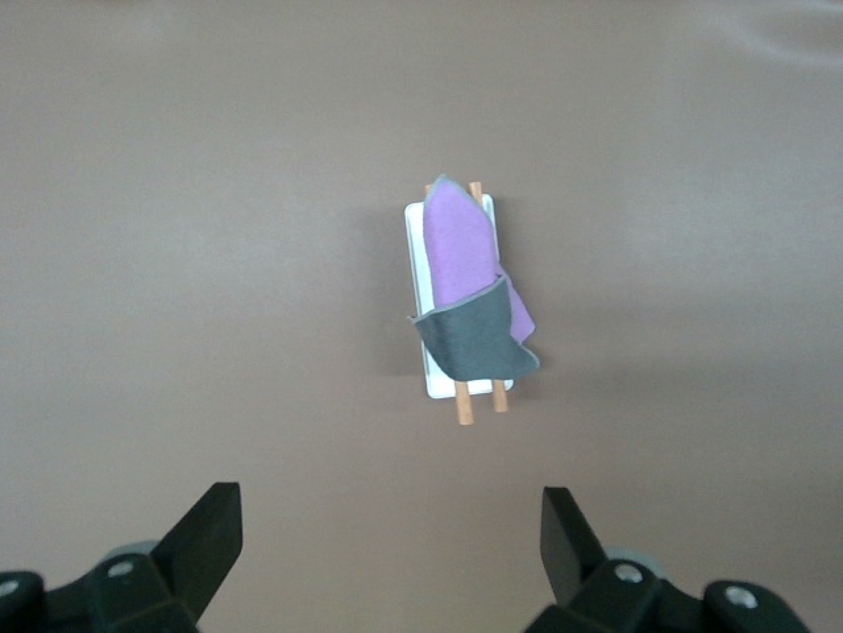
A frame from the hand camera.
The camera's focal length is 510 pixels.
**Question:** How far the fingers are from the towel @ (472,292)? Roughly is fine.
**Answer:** 36 cm.

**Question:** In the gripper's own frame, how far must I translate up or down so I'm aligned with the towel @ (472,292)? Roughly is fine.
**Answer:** 6 cm up.

